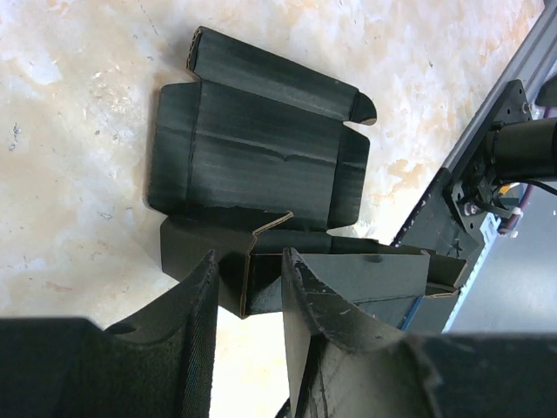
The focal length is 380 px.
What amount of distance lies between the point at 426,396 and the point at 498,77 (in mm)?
498

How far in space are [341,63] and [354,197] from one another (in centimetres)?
9.9

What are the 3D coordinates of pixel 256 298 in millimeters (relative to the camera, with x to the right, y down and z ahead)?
(-9, 33, 141)

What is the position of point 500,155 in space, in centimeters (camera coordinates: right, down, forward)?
(22.2, -5.4, 39.1)

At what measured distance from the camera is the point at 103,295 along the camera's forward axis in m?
0.179

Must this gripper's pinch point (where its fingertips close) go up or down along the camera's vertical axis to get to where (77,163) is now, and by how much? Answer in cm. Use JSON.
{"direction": "up", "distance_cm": 4.1}

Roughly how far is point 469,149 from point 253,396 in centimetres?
31.7

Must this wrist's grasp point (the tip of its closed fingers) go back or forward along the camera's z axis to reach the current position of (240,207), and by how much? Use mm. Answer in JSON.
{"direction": "forward", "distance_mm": 73}

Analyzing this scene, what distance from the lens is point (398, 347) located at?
1.61 inches

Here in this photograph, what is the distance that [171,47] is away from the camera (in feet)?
0.642

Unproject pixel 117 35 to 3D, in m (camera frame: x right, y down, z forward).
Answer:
(-0.079, -0.085, 0.177)

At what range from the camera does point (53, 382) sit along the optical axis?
3.1 centimetres

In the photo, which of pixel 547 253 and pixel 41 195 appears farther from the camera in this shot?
pixel 547 253

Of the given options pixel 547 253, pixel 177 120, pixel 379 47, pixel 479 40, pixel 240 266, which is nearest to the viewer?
pixel 240 266

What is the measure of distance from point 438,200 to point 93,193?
309 millimetres

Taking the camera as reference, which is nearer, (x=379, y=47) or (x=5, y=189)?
(x=5, y=189)

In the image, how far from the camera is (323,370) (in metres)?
0.065

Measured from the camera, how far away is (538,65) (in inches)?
19.85

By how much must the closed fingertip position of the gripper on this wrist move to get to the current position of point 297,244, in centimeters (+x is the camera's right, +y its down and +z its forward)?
(1.8, -0.5, 0.9)

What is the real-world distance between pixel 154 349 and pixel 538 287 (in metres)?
0.620

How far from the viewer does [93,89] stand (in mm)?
172

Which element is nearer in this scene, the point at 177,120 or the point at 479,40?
the point at 177,120

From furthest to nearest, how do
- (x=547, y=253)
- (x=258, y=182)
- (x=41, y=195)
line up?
(x=547, y=253)
(x=258, y=182)
(x=41, y=195)

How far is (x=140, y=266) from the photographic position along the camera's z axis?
191mm

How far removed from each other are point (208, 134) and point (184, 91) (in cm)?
2.6

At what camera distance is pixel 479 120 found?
0.411 meters

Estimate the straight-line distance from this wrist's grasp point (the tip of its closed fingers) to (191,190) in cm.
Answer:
7.2
